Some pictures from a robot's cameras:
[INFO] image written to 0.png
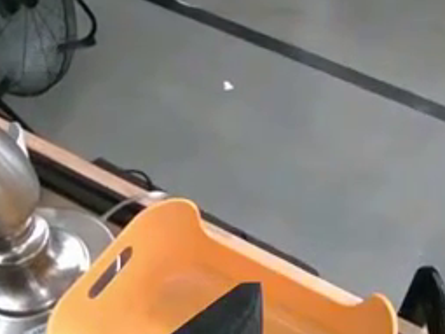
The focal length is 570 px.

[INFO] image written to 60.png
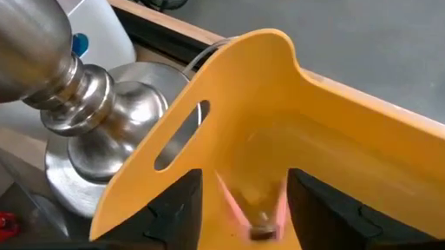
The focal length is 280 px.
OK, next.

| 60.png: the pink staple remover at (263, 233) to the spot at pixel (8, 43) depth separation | 0.06 metres |
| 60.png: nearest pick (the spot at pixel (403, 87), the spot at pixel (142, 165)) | The spot at pixel (142, 165) |
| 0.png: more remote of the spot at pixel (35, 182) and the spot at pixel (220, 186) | The spot at pixel (220, 186) |
